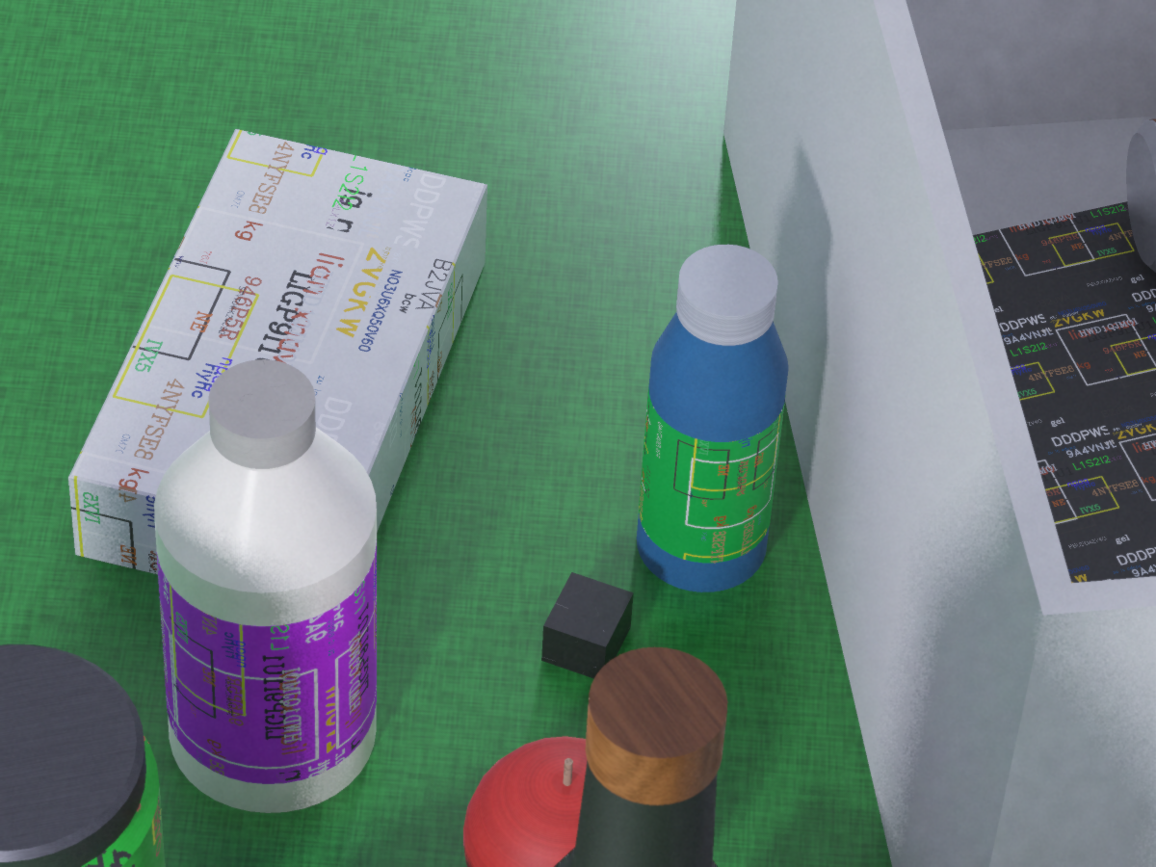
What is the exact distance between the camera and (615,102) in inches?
54.01

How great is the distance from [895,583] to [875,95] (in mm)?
144

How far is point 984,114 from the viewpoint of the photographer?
136.2 cm

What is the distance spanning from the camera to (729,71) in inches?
52.78

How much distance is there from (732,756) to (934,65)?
11.50 inches

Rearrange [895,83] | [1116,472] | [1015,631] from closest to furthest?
[1015,631] → [895,83] → [1116,472]

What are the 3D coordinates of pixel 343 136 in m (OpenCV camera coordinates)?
(-0.084, -0.106, 1.355)

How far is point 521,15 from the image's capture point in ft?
4.595

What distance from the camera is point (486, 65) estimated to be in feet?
4.535

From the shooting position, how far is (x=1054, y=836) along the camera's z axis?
1.013 m

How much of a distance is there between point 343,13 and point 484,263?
0.139 metres

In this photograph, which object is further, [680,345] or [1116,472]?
[1116,472]

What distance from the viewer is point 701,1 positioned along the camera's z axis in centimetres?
141.0

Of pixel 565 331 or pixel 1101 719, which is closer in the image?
pixel 1101 719

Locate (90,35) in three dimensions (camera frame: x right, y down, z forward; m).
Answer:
(-0.179, -0.146, 1.384)

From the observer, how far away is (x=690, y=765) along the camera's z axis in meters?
0.809

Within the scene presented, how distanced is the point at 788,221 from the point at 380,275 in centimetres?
13.6
